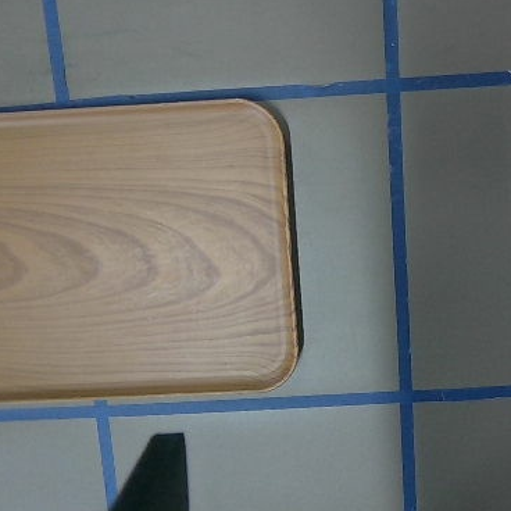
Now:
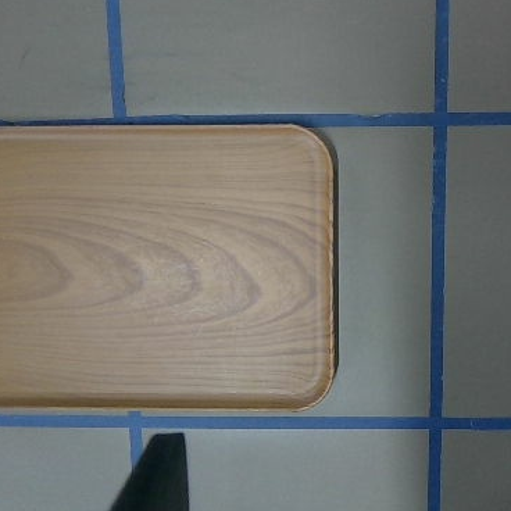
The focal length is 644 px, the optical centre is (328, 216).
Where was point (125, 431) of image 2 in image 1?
[92, 421]
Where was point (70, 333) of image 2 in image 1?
[28, 326]
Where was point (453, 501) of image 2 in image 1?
[428, 475]
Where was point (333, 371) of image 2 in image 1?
[298, 349]
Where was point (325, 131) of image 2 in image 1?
[275, 104]
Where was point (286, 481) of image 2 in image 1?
[258, 463]
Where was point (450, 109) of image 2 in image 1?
[402, 74]
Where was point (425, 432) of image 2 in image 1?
[396, 406]
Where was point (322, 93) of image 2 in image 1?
[269, 65]
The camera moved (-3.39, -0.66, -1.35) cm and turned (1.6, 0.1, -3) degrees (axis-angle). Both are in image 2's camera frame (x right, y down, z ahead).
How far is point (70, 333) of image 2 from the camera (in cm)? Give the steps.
Same point in image 1: (28, 326)
Lens distortion: small
Corrected for the turn = (28, 326) rotated by (-1.6, -0.1, 3) degrees = (19, 329)
Disparity in x = 19 - 70 = -51 px
Pixels from centre = 19 - 328 = -309 px
Depth = (focal length * move right - pixels from centre * move ahead) / disparity = (644 * (-3.39) - (-309) * (-1.35)) / (-51) = (-2183.16 - 417.15) / (-51) = -2600.31 / (-51) = 51.0 cm
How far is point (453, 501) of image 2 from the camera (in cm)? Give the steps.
Same point in image 1: (428, 475)
Lens distortion: small
Corrected for the turn = (428, 475) rotated by (-1.6, -0.1, 3) degrees = (414, 501)
Disparity in x = 414 - 453 = -39 px
Pixels from centre = 414 - 328 = 86 px
Depth = (focal length * move right - pixels from centre * move ahead) / disparity = (644 * (-3.39) - 86 * (-1.35)) / (-39) = (-2183.16 - (-116.1)) / (-39) = -2067.06 / (-39) = 53.0 cm
